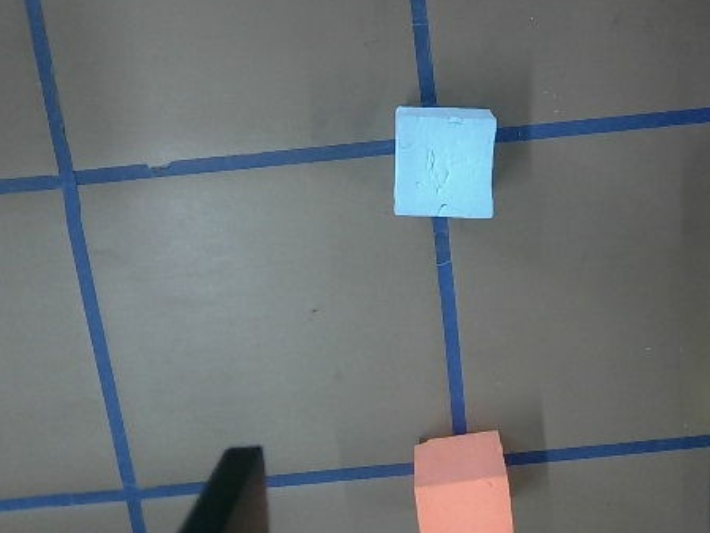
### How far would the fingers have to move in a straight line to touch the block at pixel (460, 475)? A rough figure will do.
345 millimeters

